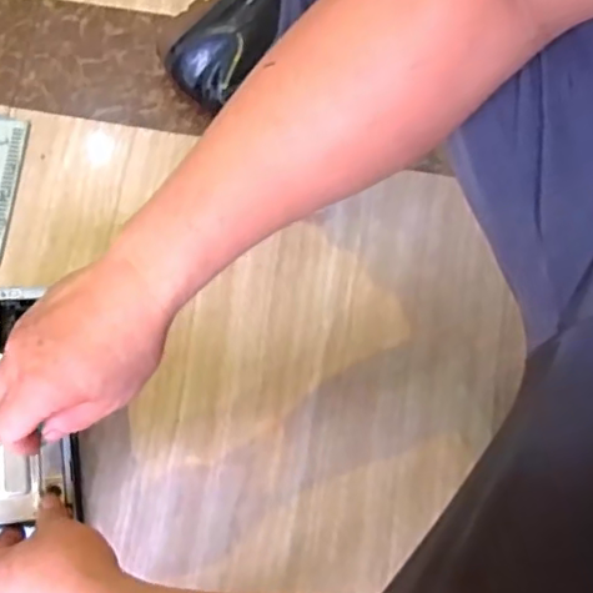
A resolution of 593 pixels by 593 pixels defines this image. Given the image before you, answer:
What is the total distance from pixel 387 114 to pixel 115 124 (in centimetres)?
51.1

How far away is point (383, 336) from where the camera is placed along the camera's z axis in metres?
0.760

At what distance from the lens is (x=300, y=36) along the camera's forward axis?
36.6cm

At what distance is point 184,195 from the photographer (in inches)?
14.55

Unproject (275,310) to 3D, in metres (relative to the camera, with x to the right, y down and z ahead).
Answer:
(-0.028, 0.017, 0.753)

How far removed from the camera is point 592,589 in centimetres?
33.9

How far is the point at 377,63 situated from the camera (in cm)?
35.7

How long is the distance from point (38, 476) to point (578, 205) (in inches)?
14.84

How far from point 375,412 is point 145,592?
41.8 centimetres

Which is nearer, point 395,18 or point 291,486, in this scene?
point 395,18

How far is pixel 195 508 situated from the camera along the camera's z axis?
0.663m

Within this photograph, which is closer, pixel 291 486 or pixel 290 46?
pixel 290 46

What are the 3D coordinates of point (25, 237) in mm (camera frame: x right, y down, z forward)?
(-293, -64, 732)

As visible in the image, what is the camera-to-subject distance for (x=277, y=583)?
647 millimetres

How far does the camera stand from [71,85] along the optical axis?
31.82 inches

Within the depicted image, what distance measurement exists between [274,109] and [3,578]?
306mm

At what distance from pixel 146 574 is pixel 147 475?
9.6 cm

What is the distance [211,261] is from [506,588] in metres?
0.212

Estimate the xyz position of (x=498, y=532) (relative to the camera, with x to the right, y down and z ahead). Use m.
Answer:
(0.094, 0.116, 0.359)

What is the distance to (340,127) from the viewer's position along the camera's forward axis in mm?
366
